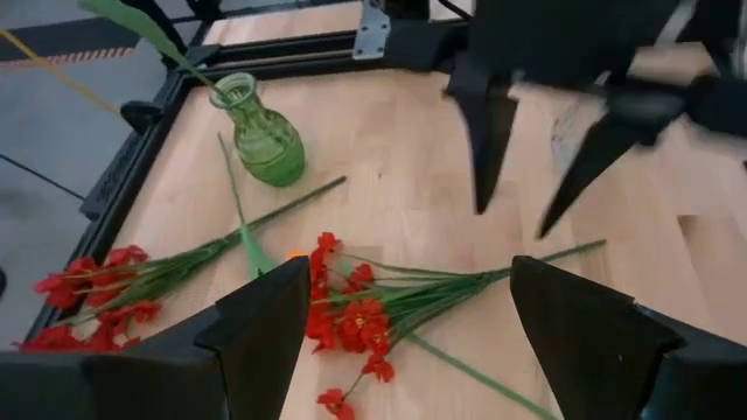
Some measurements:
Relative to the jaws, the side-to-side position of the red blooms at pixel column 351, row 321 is 3.2 centimetres to the left.
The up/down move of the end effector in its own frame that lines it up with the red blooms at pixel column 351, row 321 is 14.2 centimetres down.
